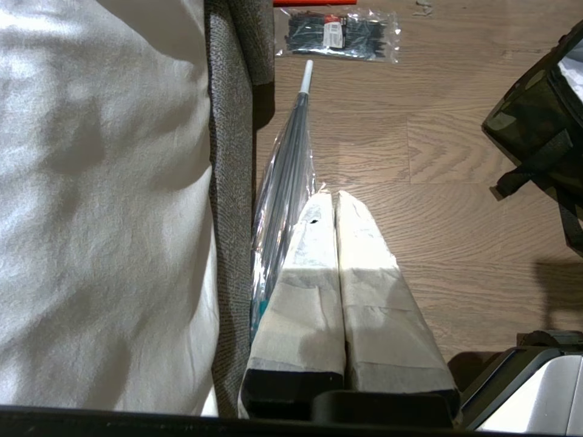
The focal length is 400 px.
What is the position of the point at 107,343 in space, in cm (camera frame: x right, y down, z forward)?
(-8.4, 5.7, 17.9)

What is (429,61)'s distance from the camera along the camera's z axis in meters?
0.652

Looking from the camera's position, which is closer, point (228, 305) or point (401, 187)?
point (228, 305)

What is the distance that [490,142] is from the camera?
2.048ft

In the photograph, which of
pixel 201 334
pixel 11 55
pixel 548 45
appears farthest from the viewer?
pixel 548 45

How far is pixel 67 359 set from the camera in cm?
15.3

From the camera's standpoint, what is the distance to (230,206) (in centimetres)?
37.4

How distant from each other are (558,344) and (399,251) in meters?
0.232

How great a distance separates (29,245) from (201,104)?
0.630 ft

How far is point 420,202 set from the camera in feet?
2.004

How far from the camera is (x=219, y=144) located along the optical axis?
0.338m

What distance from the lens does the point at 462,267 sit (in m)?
0.591

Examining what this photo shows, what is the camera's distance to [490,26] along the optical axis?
0.658m

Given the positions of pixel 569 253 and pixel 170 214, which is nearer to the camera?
pixel 170 214

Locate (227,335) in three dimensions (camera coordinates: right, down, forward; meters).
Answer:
(-0.061, 0.111, 0.372)

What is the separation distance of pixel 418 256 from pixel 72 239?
0.522 m

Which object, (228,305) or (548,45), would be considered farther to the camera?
(548,45)

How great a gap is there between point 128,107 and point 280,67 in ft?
1.631

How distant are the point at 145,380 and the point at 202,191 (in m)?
0.136

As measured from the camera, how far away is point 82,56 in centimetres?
16.7

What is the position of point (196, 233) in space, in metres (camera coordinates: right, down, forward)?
(-0.067, 0.011, 0.280)

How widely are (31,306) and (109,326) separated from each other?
0.048 metres

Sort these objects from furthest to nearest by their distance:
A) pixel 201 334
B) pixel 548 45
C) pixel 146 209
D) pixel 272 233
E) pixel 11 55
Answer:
pixel 548 45 > pixel 272 233 > pixel 201 334 > pixel 146 209 > pixel 11 55
